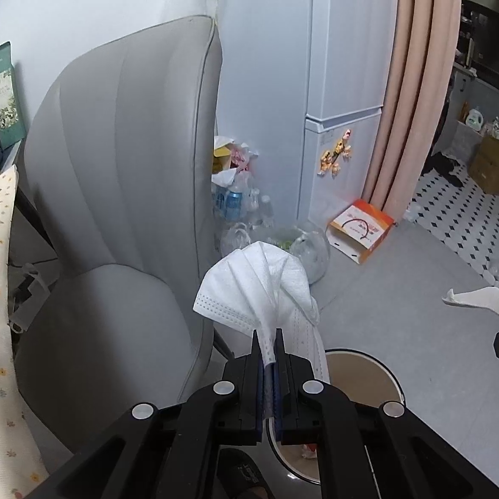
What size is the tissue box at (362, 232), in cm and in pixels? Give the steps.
True span: about 21.7 cm
Edges: (338, 215), (379, 244)
Span in the image = sqrt((379 - 338)^2 + (244 - 215)^2) = 50 px
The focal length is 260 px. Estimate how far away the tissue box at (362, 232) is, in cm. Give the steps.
Depth = focal length * true span / span in the image = 260 * 21.7 / 50 = 112.8 cm
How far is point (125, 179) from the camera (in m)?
0.366
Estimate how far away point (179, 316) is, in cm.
45.2
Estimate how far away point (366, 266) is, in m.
1.073
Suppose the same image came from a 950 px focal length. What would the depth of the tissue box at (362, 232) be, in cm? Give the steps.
Depth = focal length * true span / span in the image = 950 * 21.7 / 50 = 412.3 cm
